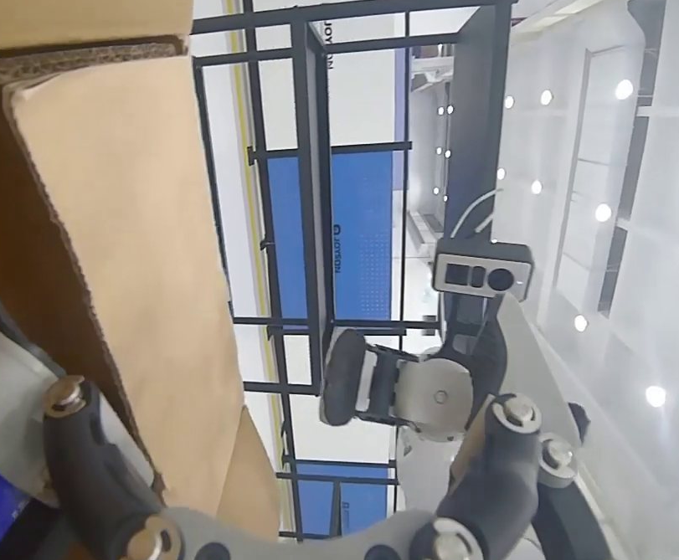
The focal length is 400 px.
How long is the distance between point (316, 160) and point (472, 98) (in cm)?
32.4

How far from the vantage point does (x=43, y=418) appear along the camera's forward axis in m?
0.069

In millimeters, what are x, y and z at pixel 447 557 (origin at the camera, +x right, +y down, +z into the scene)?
(15, 38, 54)

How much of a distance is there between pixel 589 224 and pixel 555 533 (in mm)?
5966

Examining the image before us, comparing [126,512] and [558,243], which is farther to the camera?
[558,243]

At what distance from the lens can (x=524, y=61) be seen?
5.534 m

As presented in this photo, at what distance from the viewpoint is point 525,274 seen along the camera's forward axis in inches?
11.26

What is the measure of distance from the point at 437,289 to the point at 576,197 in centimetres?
588.9

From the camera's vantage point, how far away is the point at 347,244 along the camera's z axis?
302.4 centimetres

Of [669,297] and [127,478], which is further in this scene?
[669,297]

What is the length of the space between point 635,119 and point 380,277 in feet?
11.911

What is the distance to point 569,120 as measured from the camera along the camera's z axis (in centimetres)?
517.2

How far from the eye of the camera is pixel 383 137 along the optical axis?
2758 millimetres

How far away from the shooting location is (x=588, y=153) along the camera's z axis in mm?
5069

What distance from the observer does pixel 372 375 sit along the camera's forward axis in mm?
266

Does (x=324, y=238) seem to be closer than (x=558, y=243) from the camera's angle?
Yes

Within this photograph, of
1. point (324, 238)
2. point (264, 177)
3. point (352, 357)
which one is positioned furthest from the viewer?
point (264, 177)

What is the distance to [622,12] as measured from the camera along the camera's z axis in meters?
4.360

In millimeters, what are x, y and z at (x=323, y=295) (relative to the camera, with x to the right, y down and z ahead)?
(-40, 38, 1005)

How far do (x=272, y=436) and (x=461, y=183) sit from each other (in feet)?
9.823

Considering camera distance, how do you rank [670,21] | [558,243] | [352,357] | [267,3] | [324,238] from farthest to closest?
[558,243] → [670,21] → [267,3] → [324,238] → [352,357]

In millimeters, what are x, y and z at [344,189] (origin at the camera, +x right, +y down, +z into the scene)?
(34, -645, 2886)
